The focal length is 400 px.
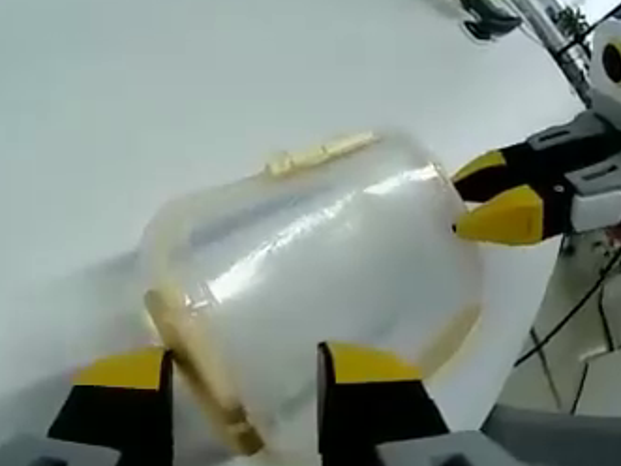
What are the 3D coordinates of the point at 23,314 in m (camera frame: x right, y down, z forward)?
(-0.123, 0.042, 0.139)

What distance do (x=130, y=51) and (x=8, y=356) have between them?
19.3 cm

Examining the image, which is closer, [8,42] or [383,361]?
[383,361]

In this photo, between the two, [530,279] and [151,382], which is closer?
[151,382]

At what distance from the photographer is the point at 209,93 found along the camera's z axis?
0.780 feet

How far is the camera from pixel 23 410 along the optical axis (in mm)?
124

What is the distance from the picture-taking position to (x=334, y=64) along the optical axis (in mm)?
326

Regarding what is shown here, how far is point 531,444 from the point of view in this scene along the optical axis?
0.26 metres

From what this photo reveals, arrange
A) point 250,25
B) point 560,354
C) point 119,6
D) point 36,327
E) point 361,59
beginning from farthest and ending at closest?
point 560,354 → point 361,59 → point 250,25 → point 119,6 → point 36,327

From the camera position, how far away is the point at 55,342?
144 mm

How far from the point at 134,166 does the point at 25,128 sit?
6.5 centimetres

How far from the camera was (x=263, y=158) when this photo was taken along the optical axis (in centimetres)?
24.3

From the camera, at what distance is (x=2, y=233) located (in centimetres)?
14.3

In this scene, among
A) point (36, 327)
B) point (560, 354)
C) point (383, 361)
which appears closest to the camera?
point (383, 361)

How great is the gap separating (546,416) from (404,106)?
0.32 metres

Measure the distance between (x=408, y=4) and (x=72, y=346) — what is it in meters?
0.57

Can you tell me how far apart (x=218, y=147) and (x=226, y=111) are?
29mm

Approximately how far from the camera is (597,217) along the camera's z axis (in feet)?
0.55

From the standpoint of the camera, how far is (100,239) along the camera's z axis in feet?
0.56

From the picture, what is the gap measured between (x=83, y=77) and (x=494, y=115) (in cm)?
50.0

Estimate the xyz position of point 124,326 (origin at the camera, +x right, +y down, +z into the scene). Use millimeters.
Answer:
(-83, 46, 165)

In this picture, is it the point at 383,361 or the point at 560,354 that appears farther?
the point at 560,354

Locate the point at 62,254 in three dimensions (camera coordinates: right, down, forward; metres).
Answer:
(-0.113, 0.014, 0.158)
